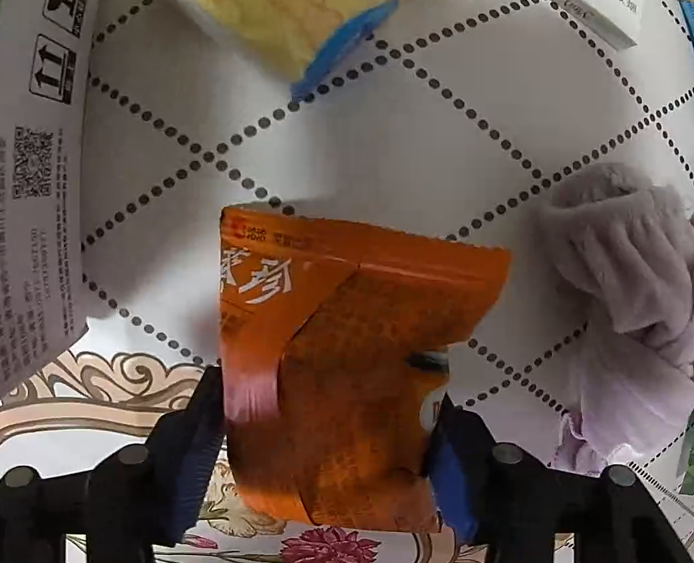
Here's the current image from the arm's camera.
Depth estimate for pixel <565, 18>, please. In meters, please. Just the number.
0.088
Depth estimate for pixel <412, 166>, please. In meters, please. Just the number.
0.098
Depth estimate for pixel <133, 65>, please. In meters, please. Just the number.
0.087
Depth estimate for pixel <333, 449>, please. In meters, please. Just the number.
0.091
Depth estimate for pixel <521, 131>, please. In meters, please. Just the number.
0.097
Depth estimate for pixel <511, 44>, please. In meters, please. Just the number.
0.090
